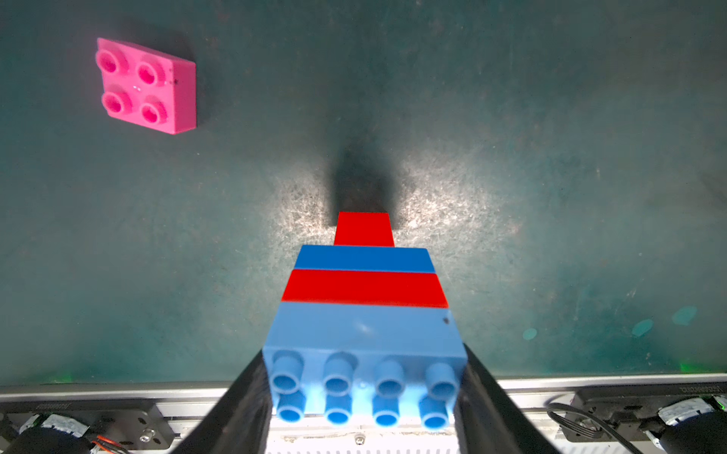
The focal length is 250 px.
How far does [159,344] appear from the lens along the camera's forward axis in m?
0.215

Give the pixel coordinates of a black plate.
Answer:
(692, 390)

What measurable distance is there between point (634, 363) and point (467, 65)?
0.869ft

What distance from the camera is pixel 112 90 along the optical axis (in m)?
0.118

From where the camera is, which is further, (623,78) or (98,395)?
(98,395)

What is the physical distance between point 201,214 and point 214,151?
0.137ft

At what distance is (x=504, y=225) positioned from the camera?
16.1 centimetres

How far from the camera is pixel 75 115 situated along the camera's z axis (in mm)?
141

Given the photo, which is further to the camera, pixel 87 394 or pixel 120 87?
pixel 87 394

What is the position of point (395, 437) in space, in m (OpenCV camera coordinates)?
(0.036, 0.210, 0.263)

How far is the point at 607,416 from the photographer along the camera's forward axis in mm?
227

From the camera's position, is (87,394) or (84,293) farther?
(87,394)

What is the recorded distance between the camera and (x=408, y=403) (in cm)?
7.6

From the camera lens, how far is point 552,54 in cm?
12.3

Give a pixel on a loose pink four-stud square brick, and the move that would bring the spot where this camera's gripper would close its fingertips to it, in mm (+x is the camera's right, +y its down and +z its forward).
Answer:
(148, 86), offset (-97, -108, 21)

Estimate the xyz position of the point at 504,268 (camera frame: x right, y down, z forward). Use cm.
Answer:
(9.8, 3.0, 17.4)

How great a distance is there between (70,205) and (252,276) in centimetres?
12.0

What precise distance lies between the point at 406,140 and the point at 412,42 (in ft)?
0.141

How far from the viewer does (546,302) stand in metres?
0.185
